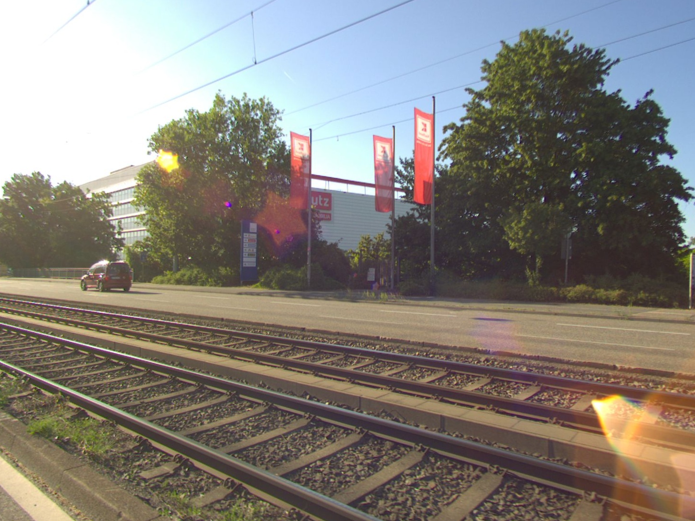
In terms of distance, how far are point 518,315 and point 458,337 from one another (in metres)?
7.59

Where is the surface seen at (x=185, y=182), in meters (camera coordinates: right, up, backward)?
(-10.76, 5.02, -31.09)

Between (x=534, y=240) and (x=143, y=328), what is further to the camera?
(x=534, y=240)

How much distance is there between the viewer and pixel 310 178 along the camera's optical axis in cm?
2968

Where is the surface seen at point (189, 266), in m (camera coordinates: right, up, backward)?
(-15.07, -0.58, -44.68)

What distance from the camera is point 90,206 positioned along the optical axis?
66747 millimetres

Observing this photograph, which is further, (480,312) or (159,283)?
(159,283)

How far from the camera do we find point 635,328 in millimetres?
13345

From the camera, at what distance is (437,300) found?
22.9 m

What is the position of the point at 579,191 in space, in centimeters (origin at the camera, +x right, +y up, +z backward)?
(1136, 327, -2388)

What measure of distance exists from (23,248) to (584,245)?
7339 centimetres

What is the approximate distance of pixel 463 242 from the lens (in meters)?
27.3

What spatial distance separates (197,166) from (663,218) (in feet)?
89.9

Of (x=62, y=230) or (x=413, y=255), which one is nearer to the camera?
(x=413, y=255)

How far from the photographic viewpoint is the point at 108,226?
70094 mm

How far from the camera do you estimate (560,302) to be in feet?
64.9

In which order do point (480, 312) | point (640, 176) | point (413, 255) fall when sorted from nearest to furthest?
point (480, 312), point (640, 176), point (413, 255)

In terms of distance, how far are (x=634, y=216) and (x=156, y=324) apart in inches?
822

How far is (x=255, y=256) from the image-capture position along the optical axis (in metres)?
35.4

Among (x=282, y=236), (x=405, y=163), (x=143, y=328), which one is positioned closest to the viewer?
(x=143, y=328)

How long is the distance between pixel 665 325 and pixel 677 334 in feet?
9.01

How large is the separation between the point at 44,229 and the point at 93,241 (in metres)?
11.5

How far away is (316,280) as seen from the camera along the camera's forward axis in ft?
98.3
